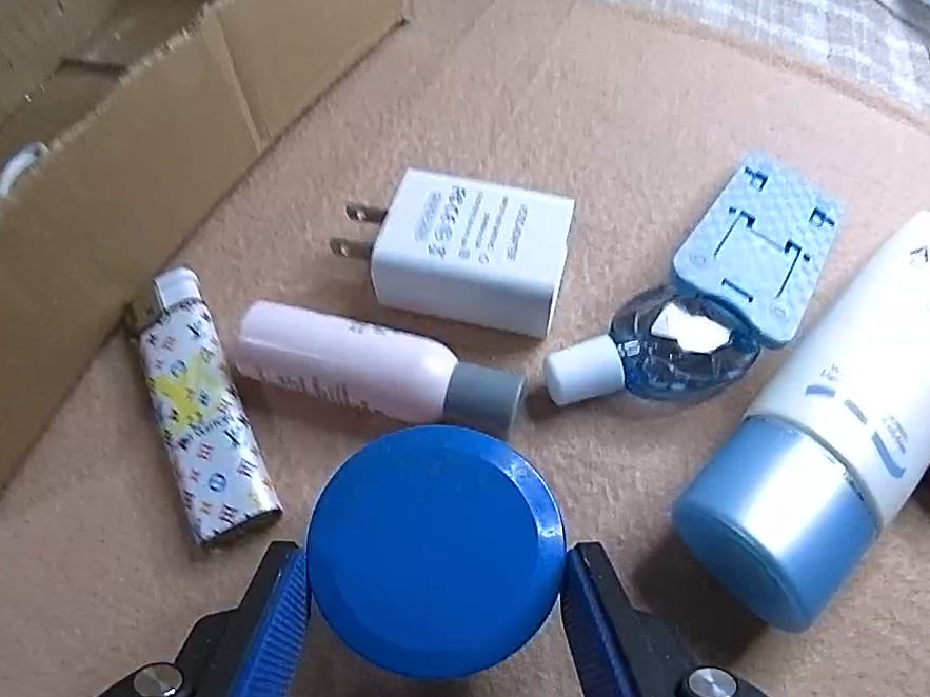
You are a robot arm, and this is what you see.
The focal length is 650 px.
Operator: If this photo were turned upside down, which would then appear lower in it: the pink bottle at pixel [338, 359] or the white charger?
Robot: The white charger.
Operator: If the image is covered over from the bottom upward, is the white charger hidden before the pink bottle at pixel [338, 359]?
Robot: No.
